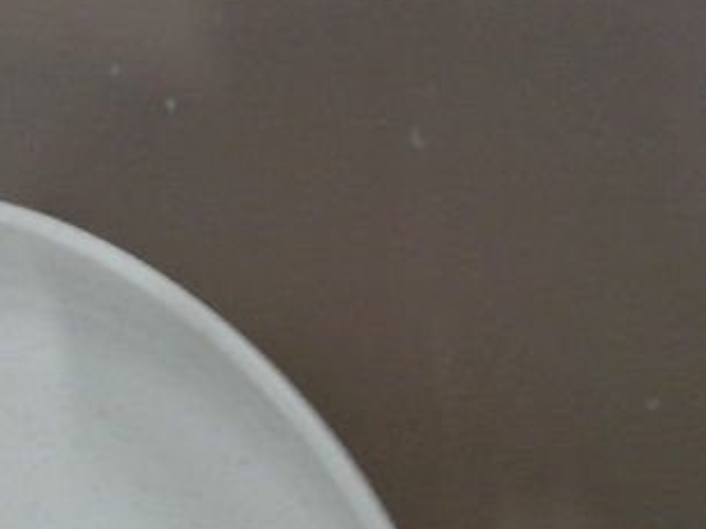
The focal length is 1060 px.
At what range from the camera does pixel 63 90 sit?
22.7 centimetres

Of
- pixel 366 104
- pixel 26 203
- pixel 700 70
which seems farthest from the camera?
pixel 26 203

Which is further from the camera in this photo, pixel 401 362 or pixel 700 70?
pixel 401 362

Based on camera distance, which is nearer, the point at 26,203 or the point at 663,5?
the point at 663,5

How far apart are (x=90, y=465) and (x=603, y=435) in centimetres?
9.7

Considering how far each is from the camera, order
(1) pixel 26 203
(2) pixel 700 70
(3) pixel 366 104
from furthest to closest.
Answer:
(1) pixel 26 203 → (3) pixel 366 104 → (2) pixel 700 70

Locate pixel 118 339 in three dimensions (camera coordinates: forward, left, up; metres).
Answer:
(0.201, 0.044, -0.014)

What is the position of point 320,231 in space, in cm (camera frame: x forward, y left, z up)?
(20.9, 0.6, 0.7)

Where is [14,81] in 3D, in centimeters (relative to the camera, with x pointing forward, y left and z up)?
(23.1, 7.2, 3.9)

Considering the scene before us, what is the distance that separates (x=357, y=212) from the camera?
0.675 feet

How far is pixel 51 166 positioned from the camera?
23.0cm

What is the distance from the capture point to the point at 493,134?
195 millimetres

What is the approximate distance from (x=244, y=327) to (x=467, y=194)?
0.054 m

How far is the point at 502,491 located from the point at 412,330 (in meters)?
0.035

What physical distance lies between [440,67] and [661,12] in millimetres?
40

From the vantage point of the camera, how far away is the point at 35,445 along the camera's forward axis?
0.208 m

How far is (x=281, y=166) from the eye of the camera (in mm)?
211

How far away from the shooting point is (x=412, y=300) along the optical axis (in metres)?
0.204

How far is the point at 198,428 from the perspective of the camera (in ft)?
0.647

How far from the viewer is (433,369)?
8.00 inches

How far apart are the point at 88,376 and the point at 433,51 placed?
89mm

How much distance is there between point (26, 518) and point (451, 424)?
0.281ft

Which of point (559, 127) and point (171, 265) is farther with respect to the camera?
point (171, 265)
